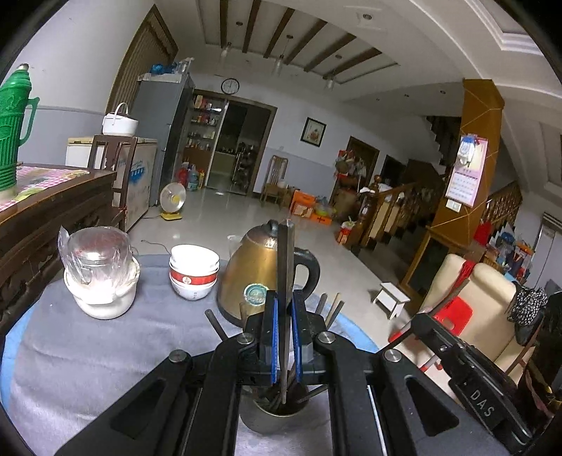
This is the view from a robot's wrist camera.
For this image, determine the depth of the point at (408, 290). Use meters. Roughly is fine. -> 1.9 m
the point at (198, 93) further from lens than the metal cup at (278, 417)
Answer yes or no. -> yes
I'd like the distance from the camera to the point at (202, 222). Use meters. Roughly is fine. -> 2.5 m
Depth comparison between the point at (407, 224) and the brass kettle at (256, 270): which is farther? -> the point at (407, 224)
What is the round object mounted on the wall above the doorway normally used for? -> Telling the time
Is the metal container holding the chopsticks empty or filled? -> The container is filled with chopsticks and other utensils.
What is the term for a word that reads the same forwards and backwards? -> A palindrome
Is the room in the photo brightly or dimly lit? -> The room is brightly lit.
